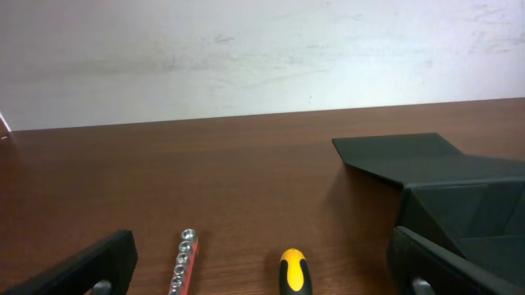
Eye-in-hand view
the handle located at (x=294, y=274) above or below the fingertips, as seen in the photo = below
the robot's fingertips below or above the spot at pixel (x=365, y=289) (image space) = above
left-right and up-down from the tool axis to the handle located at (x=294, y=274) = 2.8 centimetres to the right; 13.1 centimetres down
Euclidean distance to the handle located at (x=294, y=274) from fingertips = 16.1 centimetres
